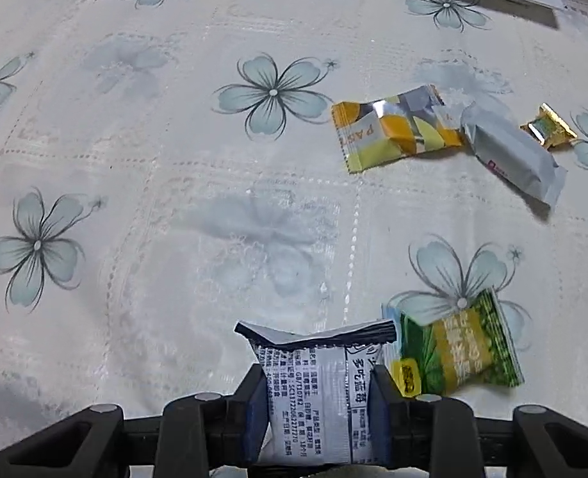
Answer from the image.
### For this image, determine the depth of point (506, 206). Answer in m. Reply in plain English.
Looks like 0.268 metres.

### Along the viewing direction, how far away is the grey bar wrapper at (514, 155) in m? Reply in plain English.
The grey bar wrapper at (514, 155) sits about 0.261 metres away.

### please estimate depth for the green packet
Answer in m. Reply in plain English.
About 0.207 metres.

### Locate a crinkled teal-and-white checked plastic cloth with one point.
I don't see any crinkled teal-and-white checked plastic cloth in this image.

### Give a pixel on the small gold candy, and its distance along the optical axis in m.
(549, 126), 0.277 metres

### How far is the flowered tablecloth at (126, 155) from me, looking through this camera in m? Reply in plain English.
Roughly 0.288 metres.

